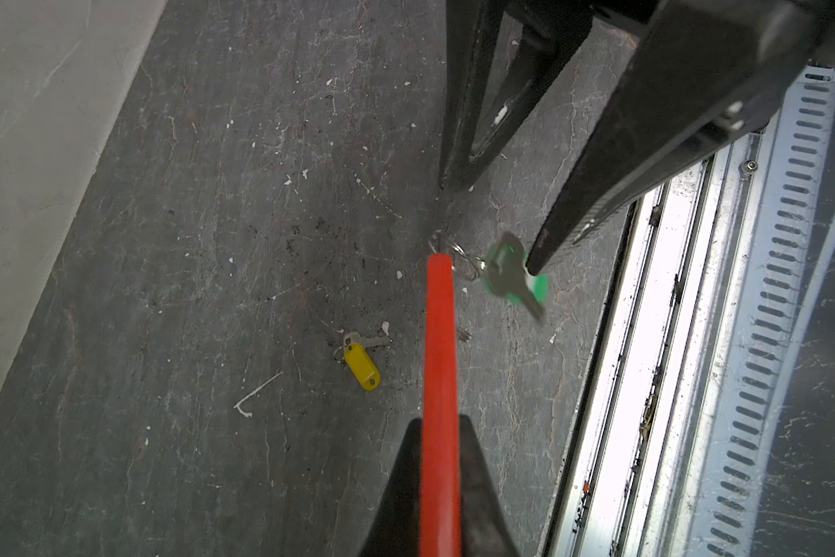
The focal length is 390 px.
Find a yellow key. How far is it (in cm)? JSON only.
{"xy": [356, 357], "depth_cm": 39.3}
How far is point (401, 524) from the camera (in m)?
0.066
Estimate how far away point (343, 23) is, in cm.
49.1
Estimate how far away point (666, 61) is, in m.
0.072
